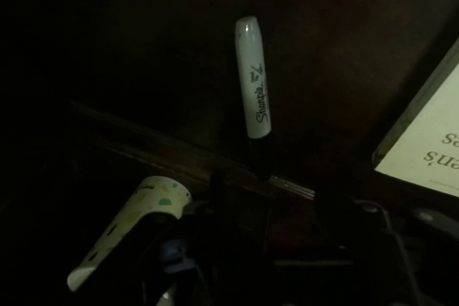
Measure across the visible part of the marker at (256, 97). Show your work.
Actual span ≈ 1.8 cm
Edges: (242, 99), (267, 96)
Apparent span = sqrt((267 - 242)^2 + (99 - 96)^2) = 25 px
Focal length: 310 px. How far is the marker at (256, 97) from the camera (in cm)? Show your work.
Depth = focal length * actual span / apparent span = 310 * 1.8 / 25 = 22.3 cm
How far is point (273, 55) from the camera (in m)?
0.22
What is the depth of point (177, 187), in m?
0.30
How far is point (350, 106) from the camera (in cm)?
23.1
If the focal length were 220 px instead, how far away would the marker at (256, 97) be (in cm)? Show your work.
Depth = focal length * actual span / apparent span = 220 * 1.8 / 25 = 15.8 cm
